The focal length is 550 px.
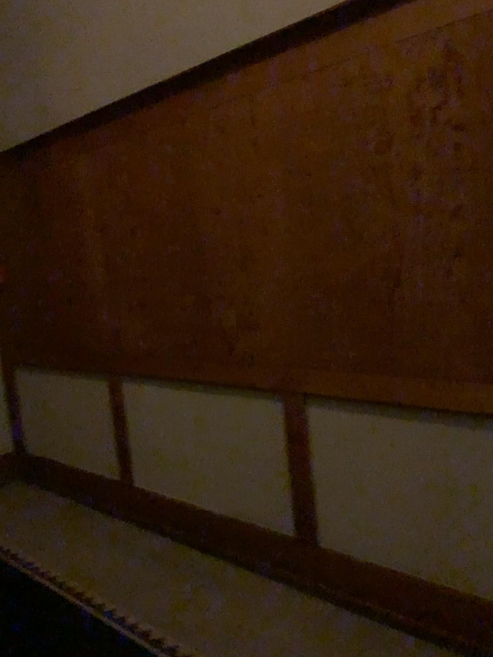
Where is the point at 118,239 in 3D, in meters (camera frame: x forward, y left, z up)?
(2.88, 0.67, 0.43)

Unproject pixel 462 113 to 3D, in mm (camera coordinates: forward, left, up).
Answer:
(1674, -659, 633)

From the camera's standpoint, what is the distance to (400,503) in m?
2.05

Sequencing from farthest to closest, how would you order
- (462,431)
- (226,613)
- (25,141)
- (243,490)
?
(25,141) > (243,490) > (226,613) > (462,431)

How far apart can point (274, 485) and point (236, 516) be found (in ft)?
1.06

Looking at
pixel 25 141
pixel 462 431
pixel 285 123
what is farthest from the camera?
pixel 25 141

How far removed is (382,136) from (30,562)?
260cm

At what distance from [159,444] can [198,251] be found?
1106 millimetres

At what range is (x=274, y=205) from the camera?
219 centimetres

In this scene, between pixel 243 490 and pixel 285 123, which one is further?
pixel 243 490

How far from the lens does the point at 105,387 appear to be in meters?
3.21

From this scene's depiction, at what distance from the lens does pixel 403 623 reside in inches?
80.7

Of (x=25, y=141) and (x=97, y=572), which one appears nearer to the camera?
(x=97, y=572)

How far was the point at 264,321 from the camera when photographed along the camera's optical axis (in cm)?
232

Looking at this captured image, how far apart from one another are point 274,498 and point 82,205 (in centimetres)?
187

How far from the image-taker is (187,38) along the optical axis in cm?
241

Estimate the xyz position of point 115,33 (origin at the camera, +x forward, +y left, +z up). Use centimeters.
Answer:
(272, 64, 142)

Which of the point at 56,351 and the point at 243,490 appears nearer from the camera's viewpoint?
the point at 243,490

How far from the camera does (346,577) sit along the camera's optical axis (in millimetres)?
2221

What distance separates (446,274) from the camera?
178 centimetres

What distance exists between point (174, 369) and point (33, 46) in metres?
2.10

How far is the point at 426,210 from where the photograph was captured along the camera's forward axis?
5.88 ft

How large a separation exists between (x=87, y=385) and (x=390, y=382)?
2.03 m
